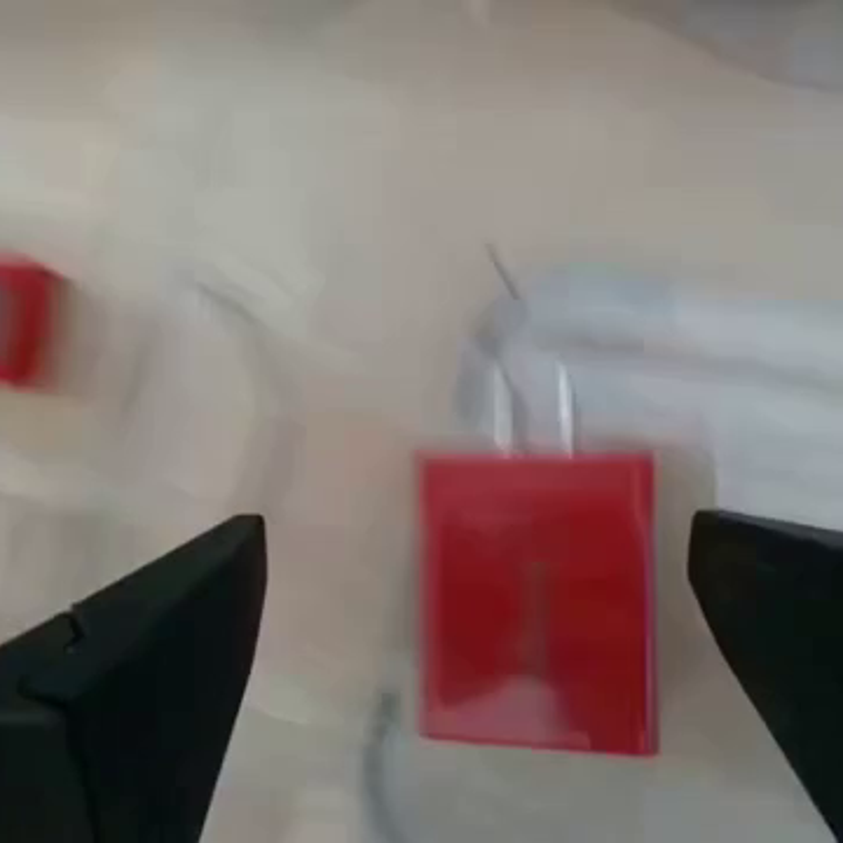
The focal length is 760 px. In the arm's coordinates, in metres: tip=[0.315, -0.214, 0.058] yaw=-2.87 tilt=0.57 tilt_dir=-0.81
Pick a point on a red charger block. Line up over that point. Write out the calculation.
Red charger block: pixel (537, 525)
Going straight down, the gripper lands at: (528, 542)
Error right in the picture: about 0.002 m
Error up in the picture: about 0.003 m
Picture right, in the arm's axes = (cos(yaw), sin(yaw)) = (cos(-2.87), sin(-2.87)) = (-0.963, -0.268)
Picture up, in the arm's axes = (-sin(yaw), cos(yaw)) = (0.268, -0.963)
Move = error right * picture right + error up * picture up = 0.002 * (-0.963, -0.268) + 0.003 * (0.268, -0.963) = (-0.001, -0.003) m
Goal = tip + move = (0.315, -0.214) + (-0.001, -0.003) = (0.314, -0.217) m
Length of the move = sqrt((-0.001)^2 + (-0.003)^2) = 0.003 m
Lined up to begin with (within 0.02 m)? 0.003 < 0.02, so yes
